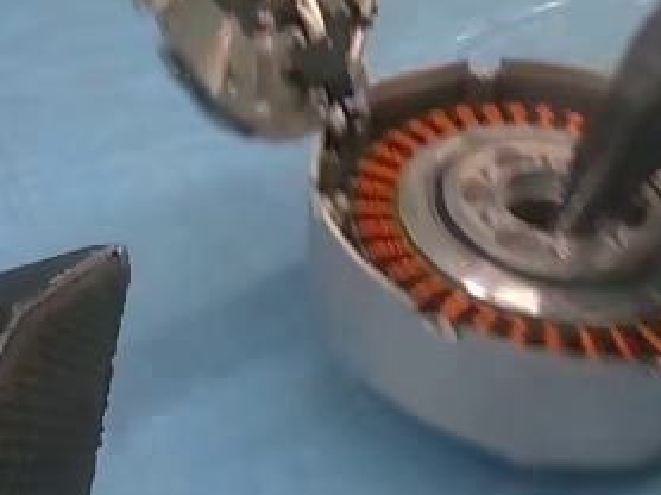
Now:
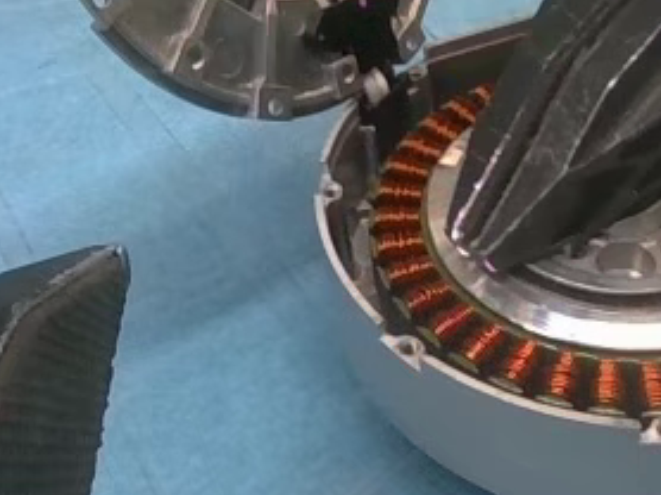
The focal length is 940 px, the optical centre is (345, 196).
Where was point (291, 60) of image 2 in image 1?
moved
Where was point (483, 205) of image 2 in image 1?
moved
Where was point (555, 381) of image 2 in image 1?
moved
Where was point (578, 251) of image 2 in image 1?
moved
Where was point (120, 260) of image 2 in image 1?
on the gripper
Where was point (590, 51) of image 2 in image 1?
moved
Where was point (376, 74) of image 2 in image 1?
moved
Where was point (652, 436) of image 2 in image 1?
moved
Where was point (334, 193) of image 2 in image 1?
moved
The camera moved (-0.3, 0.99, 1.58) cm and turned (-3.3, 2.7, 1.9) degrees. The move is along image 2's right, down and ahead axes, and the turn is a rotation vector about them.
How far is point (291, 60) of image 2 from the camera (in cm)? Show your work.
Same point in image 1: it moved, so can't triangulate
Depth: about 14.2 cm
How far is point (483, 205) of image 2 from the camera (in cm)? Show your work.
Same point in image 1: it moved, so can't triangulate
Depth: about 14.0 cm
